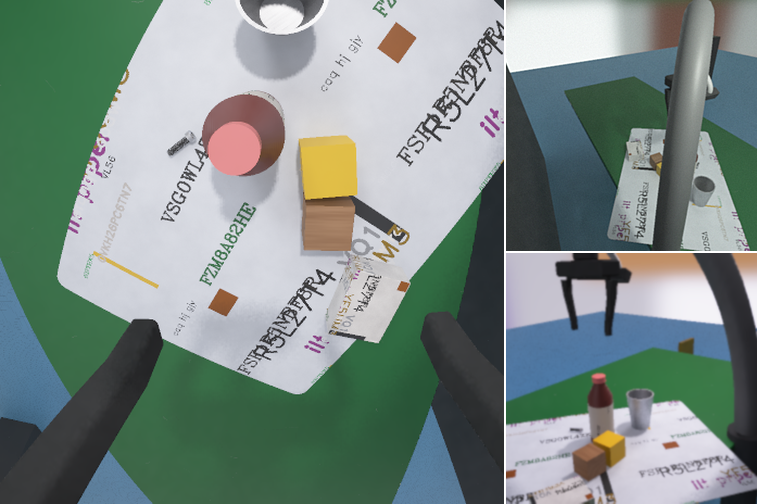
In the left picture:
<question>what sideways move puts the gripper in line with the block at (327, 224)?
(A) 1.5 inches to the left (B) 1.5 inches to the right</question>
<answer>B</answer>
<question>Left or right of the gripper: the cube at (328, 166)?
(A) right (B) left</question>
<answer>A</answer>
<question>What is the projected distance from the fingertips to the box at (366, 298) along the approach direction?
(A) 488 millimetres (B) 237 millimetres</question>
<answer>B</answer>
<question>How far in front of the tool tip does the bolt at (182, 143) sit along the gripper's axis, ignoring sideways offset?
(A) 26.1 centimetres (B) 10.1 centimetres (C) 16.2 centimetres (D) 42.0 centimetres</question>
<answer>A</answer>
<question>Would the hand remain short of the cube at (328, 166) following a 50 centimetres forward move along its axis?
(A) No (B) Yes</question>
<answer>A</answer>
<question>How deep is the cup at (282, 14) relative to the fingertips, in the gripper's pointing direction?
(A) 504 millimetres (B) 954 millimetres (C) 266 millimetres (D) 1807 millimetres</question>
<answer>C</answer>
